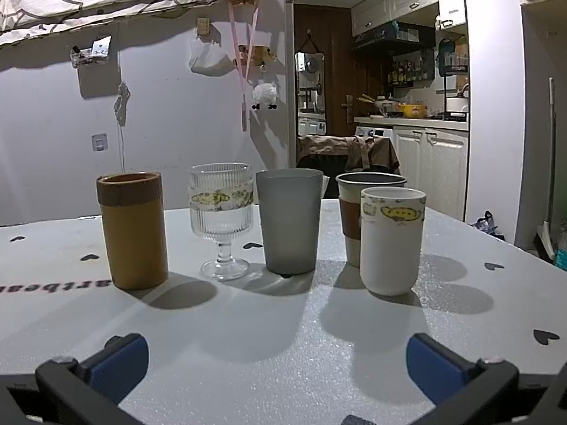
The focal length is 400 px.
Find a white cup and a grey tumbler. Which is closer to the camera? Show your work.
White cup: at (393, 212), depth: about 35.3 cm
Grey tumbler: at (288, 195), depth: about 42.2 cm
Depths: 35.3 < 42.2
Answer: white cup
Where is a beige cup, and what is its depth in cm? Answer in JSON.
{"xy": [351, 183], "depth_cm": 43.0}
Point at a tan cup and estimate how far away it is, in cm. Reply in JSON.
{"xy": [132, 210], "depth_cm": 39.0}
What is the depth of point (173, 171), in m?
1.32
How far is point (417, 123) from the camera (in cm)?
242.5
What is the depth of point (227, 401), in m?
0.24
